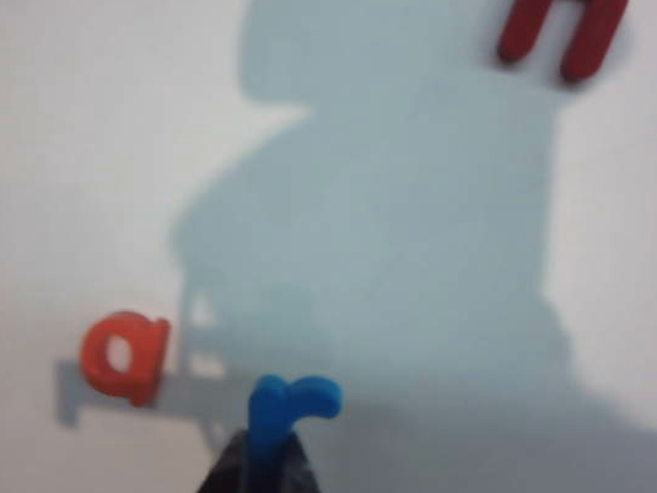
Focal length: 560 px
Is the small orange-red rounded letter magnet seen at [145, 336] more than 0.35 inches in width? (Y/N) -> Y
